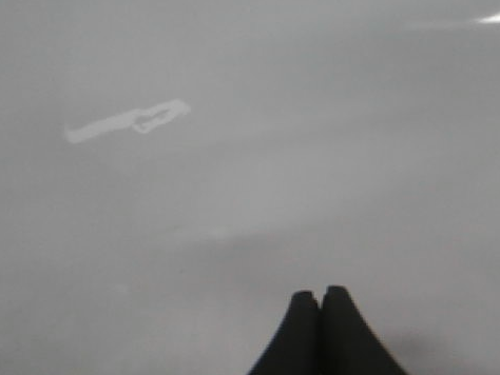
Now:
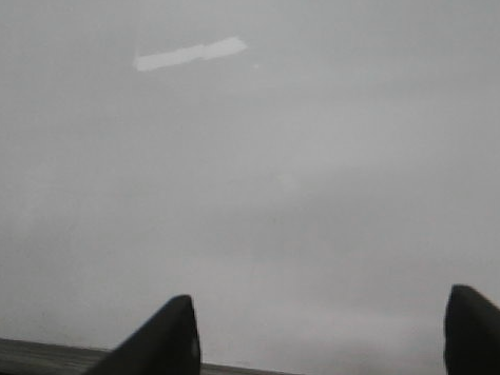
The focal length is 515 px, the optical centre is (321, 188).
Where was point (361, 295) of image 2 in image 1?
hidden
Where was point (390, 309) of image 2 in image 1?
hidden
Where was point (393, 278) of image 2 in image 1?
hidden
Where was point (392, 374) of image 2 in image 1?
out of view
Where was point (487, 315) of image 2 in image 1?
on the gripper
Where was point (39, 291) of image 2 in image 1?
out of view
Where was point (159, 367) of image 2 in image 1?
on the gripper
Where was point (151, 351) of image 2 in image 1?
on the gripper
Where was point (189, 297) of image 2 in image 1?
on the gripper
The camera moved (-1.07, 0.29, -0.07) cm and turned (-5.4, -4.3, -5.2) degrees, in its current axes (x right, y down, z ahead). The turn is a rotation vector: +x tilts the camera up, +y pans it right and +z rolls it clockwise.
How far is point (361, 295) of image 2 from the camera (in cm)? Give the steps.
Match in image 1: hidden, so can't triangulate
Depth: about 23.8 cm
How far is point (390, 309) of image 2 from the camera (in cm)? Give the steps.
Match in image 1: hidden, so can't triangulate
Depth: about 23.4 cm
